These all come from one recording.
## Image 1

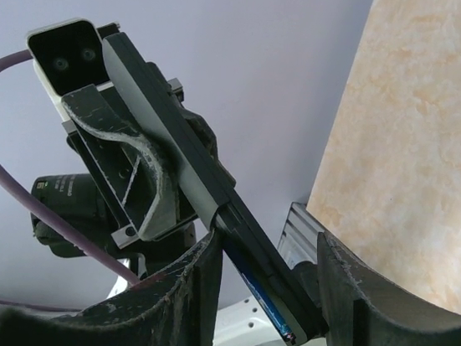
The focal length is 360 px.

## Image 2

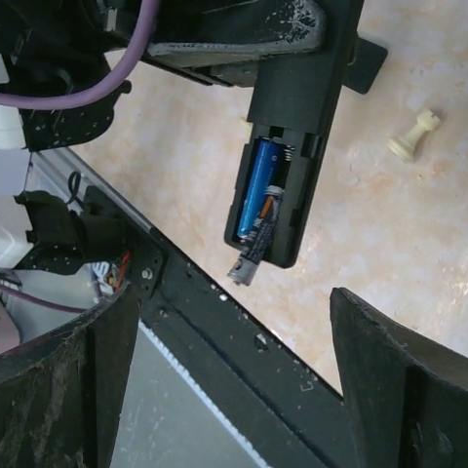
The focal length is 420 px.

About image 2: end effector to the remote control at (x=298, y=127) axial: 5.7cm
